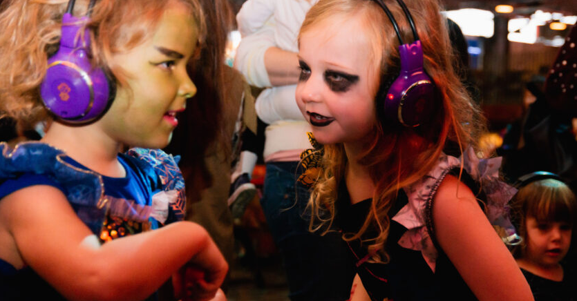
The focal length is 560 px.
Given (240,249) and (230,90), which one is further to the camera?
(240,249)

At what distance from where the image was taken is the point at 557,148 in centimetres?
260

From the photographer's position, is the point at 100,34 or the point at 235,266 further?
the point at 235,266

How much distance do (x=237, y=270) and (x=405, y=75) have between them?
405 cm

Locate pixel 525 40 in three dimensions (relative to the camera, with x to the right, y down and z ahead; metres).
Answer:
(4.44, -2.07, 10.64)

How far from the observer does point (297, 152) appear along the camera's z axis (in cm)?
162

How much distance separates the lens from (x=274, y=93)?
1.66 m

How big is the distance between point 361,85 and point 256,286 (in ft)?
11.1

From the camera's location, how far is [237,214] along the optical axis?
215 cm

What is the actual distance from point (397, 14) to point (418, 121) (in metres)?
0.22

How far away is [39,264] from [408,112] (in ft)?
2.18

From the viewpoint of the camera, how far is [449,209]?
3.58 feet

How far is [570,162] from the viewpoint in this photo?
2497 mm

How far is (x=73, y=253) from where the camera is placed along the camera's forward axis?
76 cm

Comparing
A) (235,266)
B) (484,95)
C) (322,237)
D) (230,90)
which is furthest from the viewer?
(484,95)

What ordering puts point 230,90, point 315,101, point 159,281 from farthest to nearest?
point 230,90 > point 315,101 > point 159,281

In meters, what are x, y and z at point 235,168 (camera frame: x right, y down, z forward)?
(-0.20, 0.07, 2.10)

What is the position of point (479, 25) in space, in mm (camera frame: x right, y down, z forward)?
(3194, -2101, 9500)

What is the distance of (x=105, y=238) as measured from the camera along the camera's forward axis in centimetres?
89

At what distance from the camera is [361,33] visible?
109 cm

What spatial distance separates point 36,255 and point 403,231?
0.70m

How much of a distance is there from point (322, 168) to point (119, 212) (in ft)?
2.05

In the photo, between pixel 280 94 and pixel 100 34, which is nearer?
pixel 100 34
